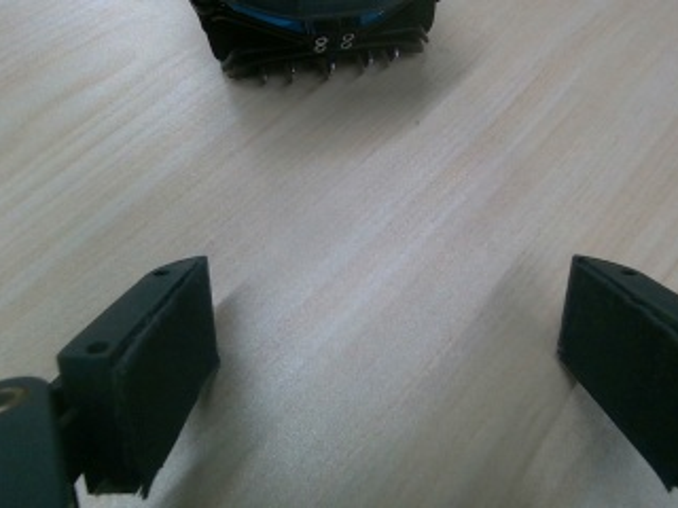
> Need the farther of point (113, 346) and point (66, 62) from the camera. Reply in plain English.
Point (66, 62) is more distant.
> Report the point-to-point distance between point (138, 225) and the toy car near (314, 34). Give it in meters. Reply in plain English.
About 0.069 m.
> How far away does point (138, 225) sit from the point where this was shot? Give it in meters. Reply in plain English.
The depth is 0.118 m.
